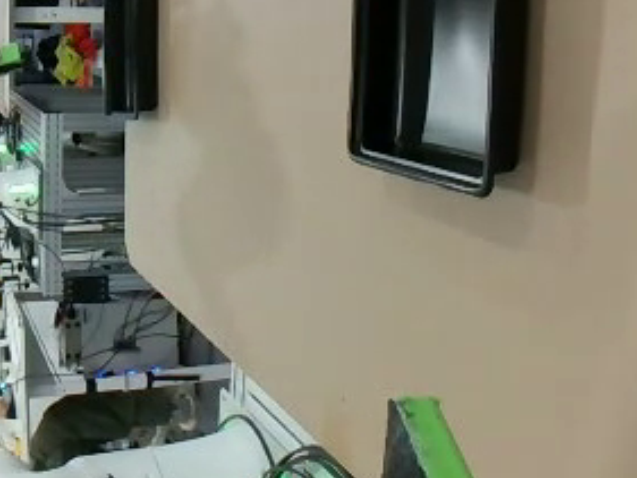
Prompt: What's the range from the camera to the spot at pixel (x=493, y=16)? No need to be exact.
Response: 382 millimetres.

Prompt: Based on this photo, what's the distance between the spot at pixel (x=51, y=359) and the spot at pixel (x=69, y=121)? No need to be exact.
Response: 907 millimetres.

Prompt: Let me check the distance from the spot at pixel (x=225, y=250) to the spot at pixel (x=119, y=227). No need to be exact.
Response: 2089 millimetres.

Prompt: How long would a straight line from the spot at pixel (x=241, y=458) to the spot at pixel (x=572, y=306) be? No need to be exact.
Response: 722 millimetres.

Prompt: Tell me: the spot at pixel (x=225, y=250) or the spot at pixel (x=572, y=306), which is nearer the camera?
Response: The spot at pixel (x=572, y=306).

